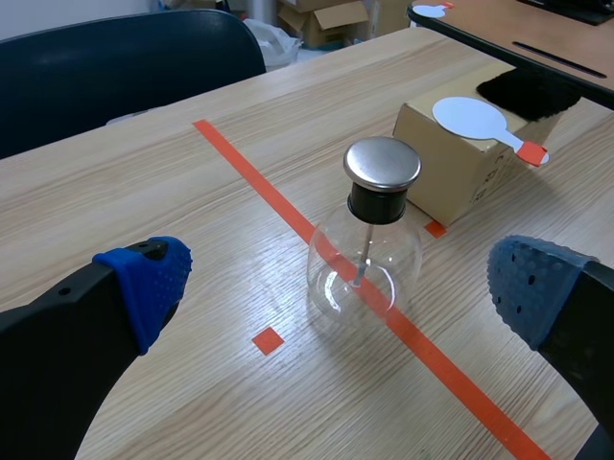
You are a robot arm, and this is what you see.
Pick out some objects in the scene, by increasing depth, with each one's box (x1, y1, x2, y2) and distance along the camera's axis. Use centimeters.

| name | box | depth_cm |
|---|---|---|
| clear glass bottle | [307, 137, 421, 328] | 27.6 |
| white paper paddle | [433, 97, 549, 167] | 35.9 |
| cardboard box | [393, 62, 560, 226] | 36.2 |
| black fuzzy object | [477, 69, 580, 122] | 38.3 |
| black chair | [0, 10, 266, 159] | 49.5 |
| white plastic bag | [244, 19, 301, 71] | 196.5 |
| cardboard box | [278, 1, 368, 48] | 203.9 |

